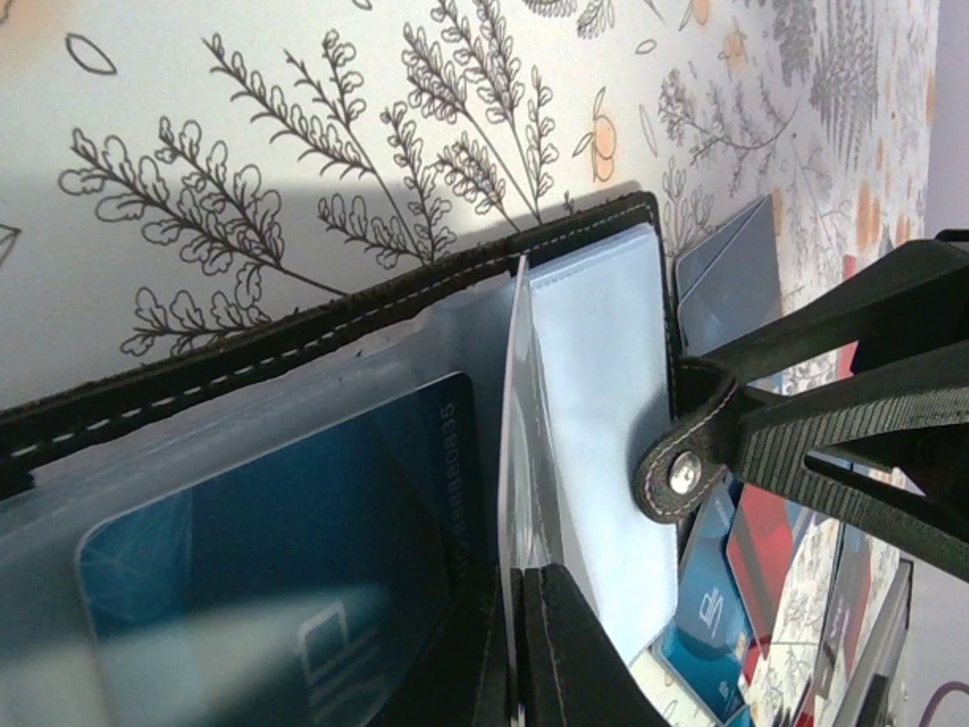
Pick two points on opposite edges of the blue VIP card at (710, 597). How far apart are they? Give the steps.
True size ≈ 6.8 cm
Edge pixels: (696, 695), (727, 483)
Apparent size = sqrt((727 - 696)^2 + (695 - 483)^2) = 214 px
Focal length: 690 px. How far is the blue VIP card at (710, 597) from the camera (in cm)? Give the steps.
Distance = focal length * true size / apparent size = 690 * 6.8 / 214 = 21.9 cm
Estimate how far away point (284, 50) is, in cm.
8.3
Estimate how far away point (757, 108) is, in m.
0.225
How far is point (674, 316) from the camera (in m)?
0.177
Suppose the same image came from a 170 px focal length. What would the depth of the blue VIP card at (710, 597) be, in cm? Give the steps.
Distance = focal length * true size / apparent size = 170 * 6.8 / 214 = 5.4 cm
